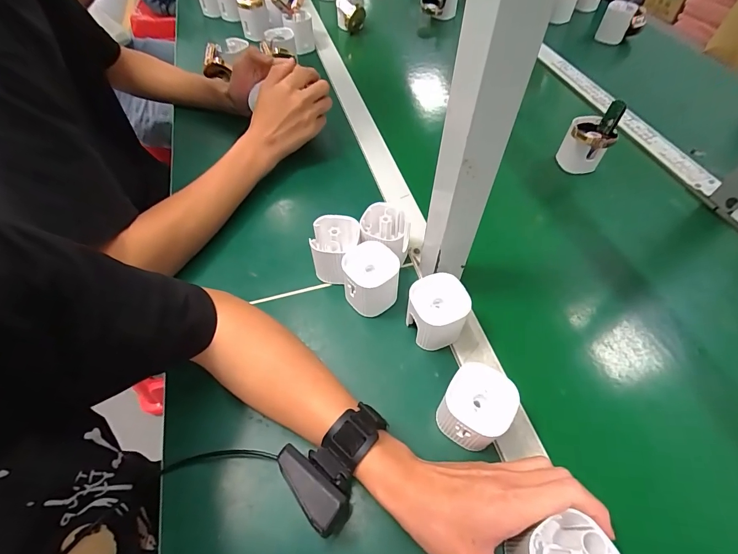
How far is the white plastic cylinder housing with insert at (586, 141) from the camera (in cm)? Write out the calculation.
Edges: (615, 99), (578, 174)
Real size: about 11.9 cm
Size in the image = sqrt((615 - 578)^2 + (174 - 99)^2) = 84 px
Focal length: about 370 px
Distance from the camera = focal length * real size / size in the image = 370 * 11.9 / 84 = 52.4 cm
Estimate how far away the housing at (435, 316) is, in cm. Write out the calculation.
Edges: (439, 272), (439, 349)
Real size: about 8.0 cm
Size in the image = 349 - 272 = 77 px
Distance from the camera = focal length * real size / size in the image = 370 * 8.0 / 77 = 38.4 cm
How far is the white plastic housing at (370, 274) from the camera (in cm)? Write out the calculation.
Edges: (370, 240), (370, 317)
Real size: about 8.5 cm
Size in the image = 317 - 240 = 77 px
Distance from the camera = focal length * real size / size in the image = 370 * 8.5 / 77 = 40.8 cm
